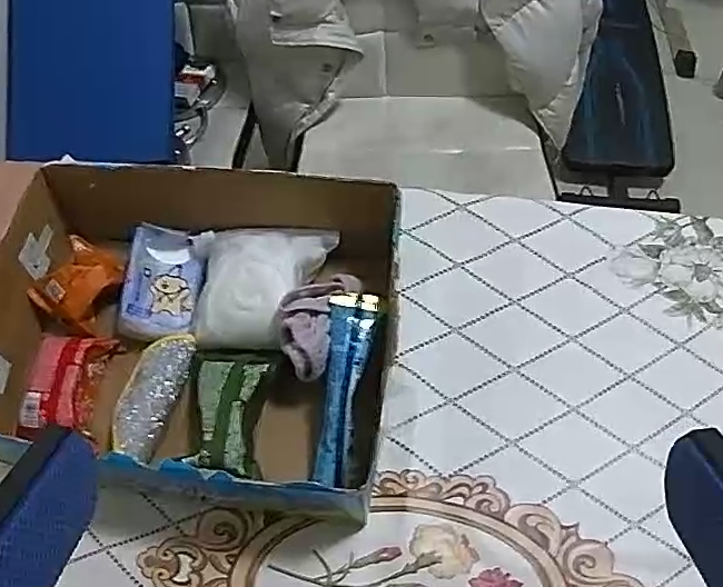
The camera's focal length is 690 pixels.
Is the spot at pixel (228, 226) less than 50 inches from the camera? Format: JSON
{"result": true}
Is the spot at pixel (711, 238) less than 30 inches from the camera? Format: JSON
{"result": true}
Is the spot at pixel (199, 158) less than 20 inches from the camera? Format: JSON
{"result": false}
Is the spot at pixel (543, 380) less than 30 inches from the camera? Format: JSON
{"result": true}
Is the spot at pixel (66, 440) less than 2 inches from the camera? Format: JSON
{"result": false}
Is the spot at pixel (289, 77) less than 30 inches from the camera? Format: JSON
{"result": false}
